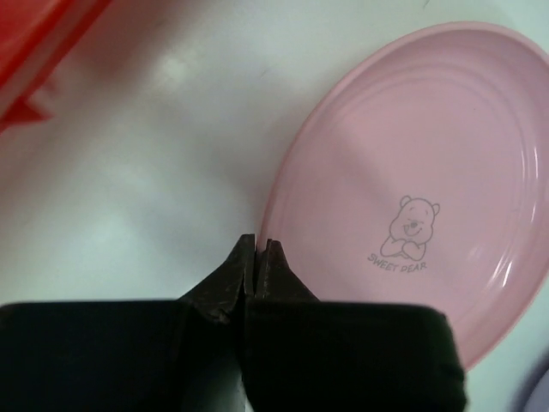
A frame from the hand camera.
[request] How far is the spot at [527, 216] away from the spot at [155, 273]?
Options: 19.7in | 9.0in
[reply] 9.0in
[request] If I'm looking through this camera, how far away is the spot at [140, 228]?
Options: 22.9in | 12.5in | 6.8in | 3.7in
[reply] 6.8in
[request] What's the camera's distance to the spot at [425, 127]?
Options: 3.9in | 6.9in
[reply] 6.9in
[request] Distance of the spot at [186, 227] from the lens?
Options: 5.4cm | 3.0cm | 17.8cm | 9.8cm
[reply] 17.8cm
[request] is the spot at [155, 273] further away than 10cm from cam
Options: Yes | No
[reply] Yes
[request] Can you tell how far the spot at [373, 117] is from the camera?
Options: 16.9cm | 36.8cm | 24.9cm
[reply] 16.9cm
